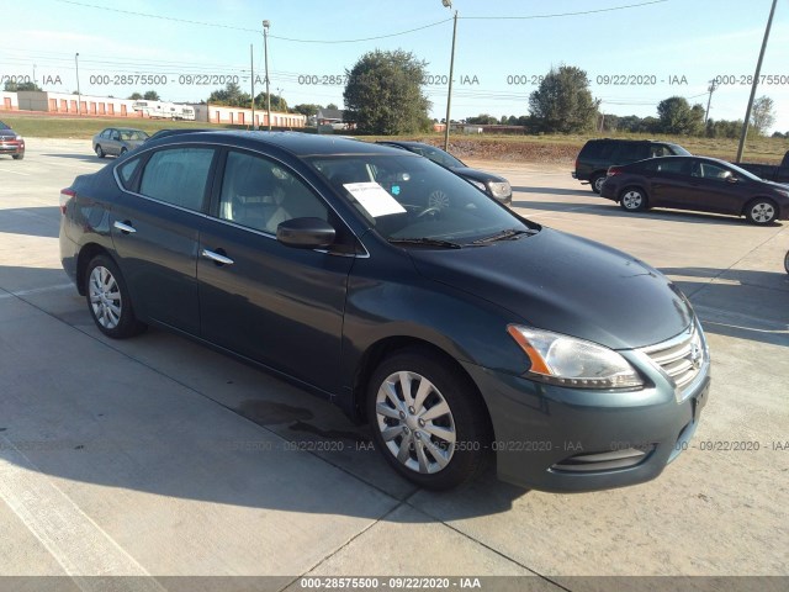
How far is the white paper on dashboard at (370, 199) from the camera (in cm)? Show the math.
Edge pixels: (343, 186), (406, 212)
Physical span ≈ 38.7 cm
Span in the image = sqrt((406 - 343)^2 + (212 - 186)^2) = 68 px
Focal length ≈ 590 px
Distance = focal length * physical span / span in the image = 590 * 38.7 / 68 = 335.8 cm
